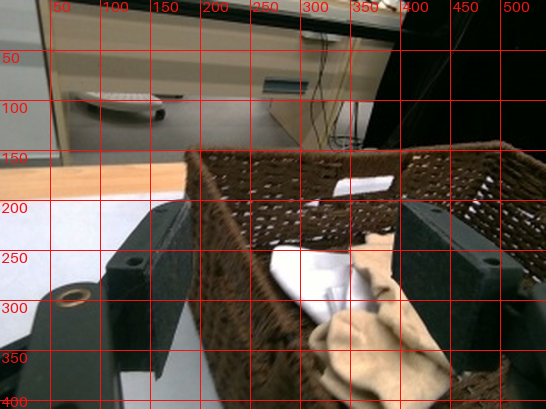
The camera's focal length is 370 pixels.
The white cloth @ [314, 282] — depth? 327 mm
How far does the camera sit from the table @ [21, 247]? 322 mm
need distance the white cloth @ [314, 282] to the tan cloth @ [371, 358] 96 mm
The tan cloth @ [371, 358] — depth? 240 mm
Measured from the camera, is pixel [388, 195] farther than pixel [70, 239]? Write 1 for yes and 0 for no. 1
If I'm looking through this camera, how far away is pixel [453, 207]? 470 mm
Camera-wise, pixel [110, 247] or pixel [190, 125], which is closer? Pixel [110, 247]
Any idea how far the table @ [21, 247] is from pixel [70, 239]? 41 mm
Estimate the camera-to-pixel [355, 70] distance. 1731 mm
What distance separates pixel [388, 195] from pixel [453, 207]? 118 mm
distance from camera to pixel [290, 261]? 350 mm
